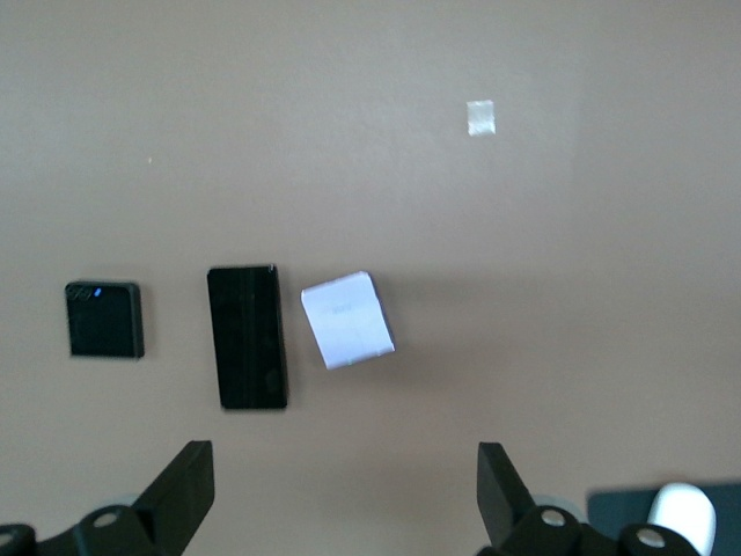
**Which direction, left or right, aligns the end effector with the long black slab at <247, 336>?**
Left.

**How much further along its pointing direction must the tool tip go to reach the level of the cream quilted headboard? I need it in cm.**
I don't see a cream quilted headboard.

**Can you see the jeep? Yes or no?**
No.

